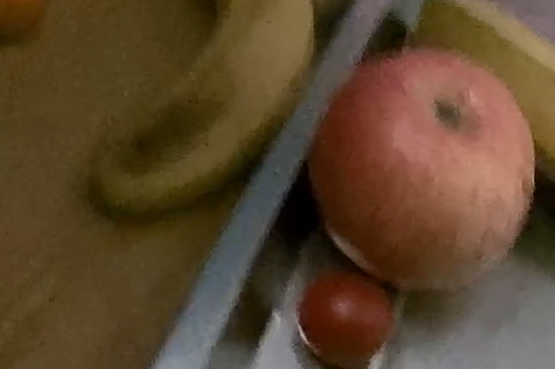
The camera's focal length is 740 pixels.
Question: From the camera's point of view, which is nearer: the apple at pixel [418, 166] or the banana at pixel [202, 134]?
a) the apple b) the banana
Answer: a)

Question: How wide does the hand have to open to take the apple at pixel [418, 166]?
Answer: 6 cm

